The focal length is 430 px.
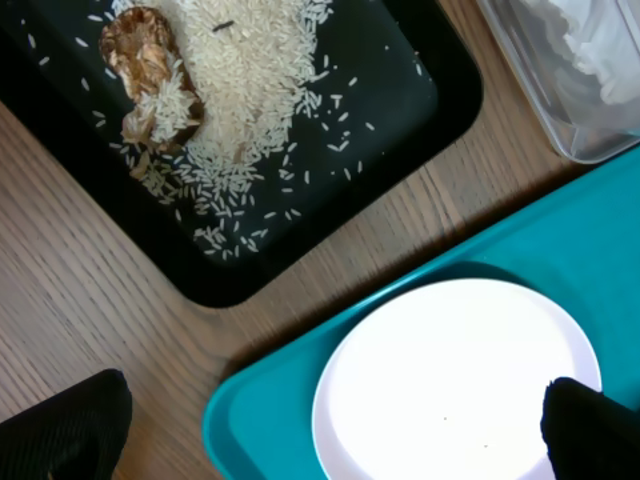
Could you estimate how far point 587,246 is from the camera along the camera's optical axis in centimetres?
26.6

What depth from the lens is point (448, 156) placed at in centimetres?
25.4

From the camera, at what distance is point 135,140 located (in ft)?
0.762

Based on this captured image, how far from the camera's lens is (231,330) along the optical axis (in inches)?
10.88

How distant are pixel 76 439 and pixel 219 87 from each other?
19.6cm

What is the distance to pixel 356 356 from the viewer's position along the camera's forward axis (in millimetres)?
278

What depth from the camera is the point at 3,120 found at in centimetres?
24.3

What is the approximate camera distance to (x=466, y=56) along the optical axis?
0.208m

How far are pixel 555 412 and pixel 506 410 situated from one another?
23.2 cm

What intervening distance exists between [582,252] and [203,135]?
242 mm

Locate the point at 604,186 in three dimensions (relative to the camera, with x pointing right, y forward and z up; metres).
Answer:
(0.176, 0.258, 0.033)

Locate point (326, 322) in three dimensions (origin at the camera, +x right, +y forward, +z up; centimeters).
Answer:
(0.4, 26.7, -5.1)

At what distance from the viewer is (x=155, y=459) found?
29.8 cm

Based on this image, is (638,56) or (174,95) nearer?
(638,56)

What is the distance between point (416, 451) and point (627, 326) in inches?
6.57

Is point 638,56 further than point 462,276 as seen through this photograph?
No

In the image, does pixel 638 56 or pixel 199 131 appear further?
pixel 199 131
